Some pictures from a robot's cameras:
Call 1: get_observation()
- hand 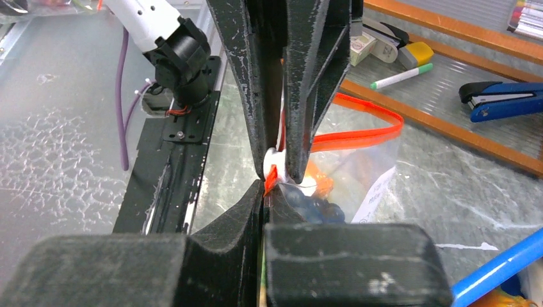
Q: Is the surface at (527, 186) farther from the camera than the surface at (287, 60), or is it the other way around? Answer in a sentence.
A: Comparing the surface at (287, 60) and the surface at (527, 186), the more distant object is the surface at (527, 186).
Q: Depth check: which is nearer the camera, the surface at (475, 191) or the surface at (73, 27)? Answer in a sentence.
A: Comparing how far the surface at (475, 191) and the surface at (73, 27) are from the camera, the nearer is the surface at (475, 191).
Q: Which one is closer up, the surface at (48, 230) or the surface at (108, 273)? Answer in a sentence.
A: Of the surface at (48, 230) and the surface at (108, 273), nearest the camera position is the surface at (108, 273).
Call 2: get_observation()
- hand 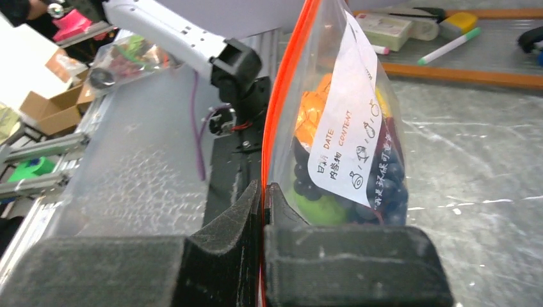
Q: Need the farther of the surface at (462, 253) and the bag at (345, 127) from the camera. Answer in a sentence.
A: Ranking the surface at (462, 253) and the bag at (345, 127) by depth, the farther comes out as the surface at (462, 253).
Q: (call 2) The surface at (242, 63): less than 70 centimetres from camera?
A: Yes
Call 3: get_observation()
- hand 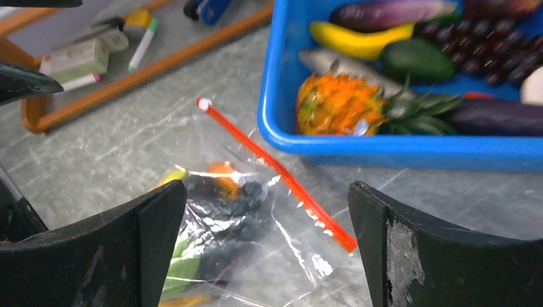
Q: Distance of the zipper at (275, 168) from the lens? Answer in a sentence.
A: The zipper at (275, 168) has a depth from the camera of 30 centimetres.
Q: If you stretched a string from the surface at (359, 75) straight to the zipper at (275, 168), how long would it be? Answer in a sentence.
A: Between the surface at (359, 75) and the zipper at (275, 168), the distance is 18 centimetres.
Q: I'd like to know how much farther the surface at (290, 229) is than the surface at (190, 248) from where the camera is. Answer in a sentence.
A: The surface at (290, 229) is farther from the camera than the surface at (190, 248) by 6 centimetres.
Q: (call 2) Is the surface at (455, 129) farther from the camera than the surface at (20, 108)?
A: No
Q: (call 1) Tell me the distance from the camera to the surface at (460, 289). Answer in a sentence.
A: Looking through the camera, the surface at (460, 289) is about 25 centimetres away.
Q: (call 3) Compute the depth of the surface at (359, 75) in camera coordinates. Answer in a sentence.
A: From where the picture was taken, the surface at (359, 75) is about 38 centimetres away.
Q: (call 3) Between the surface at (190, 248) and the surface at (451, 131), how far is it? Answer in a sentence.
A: A string stretched from the surface at (451, 131) to the surface at (190, 248) would measure 32 centimetres.
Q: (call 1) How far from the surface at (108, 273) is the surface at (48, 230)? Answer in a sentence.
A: The distance from the surface at (48, 230) to the surface at (108, 273) is 52 centimetres.
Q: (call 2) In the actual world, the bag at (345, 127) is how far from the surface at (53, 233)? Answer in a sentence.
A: From the bag at (345, 127) to the surface at (53, 233) it is 66 centimetres.
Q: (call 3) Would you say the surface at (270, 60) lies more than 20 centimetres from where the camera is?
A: Yes
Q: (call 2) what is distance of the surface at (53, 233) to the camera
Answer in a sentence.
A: The camera's distance to the surface at (53, 233) comes out to 56 centimetres.
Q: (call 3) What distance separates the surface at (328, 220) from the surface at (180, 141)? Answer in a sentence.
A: The Euclidean distance from the surface at (328, 220) to the surface at (180, 141) measures 29 centimetres.
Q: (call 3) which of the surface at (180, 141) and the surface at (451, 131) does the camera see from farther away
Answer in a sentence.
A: Depth comparison of the surface at (180, 141) and the surface at (451, 131): the farther is the surface at (180, 141).
